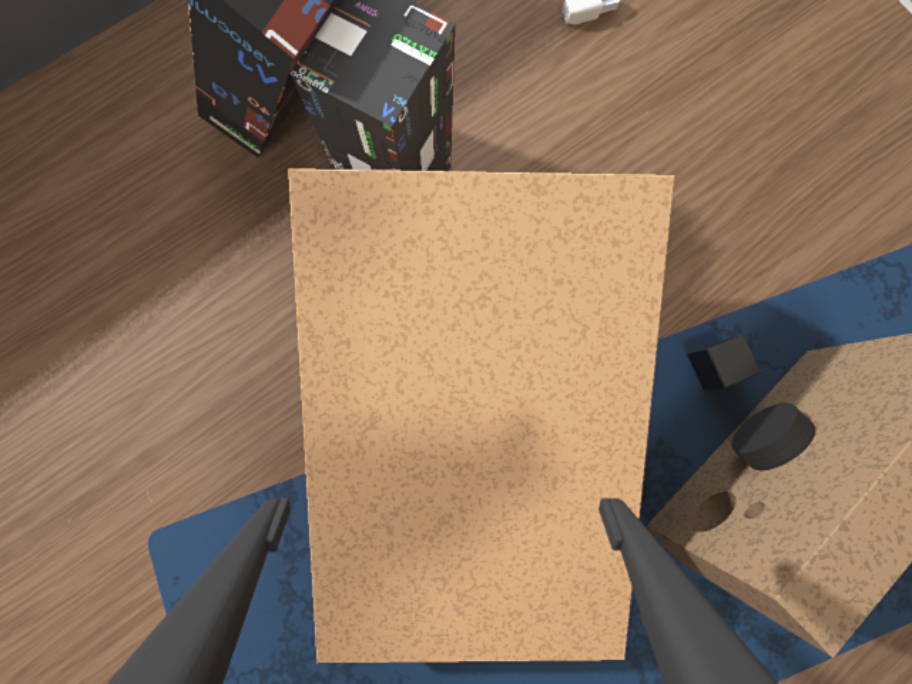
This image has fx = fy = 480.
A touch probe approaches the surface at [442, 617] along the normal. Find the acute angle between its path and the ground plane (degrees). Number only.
69

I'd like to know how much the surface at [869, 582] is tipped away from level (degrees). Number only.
0

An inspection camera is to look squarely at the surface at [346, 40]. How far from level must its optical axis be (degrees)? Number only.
90

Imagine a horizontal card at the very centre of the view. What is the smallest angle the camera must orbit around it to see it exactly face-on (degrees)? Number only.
9

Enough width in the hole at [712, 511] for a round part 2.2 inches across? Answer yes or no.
No.

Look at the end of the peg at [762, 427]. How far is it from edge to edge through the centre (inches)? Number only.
1.5

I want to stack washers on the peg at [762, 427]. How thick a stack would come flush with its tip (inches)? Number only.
0.5

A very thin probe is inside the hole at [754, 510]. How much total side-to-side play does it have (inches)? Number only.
0.4

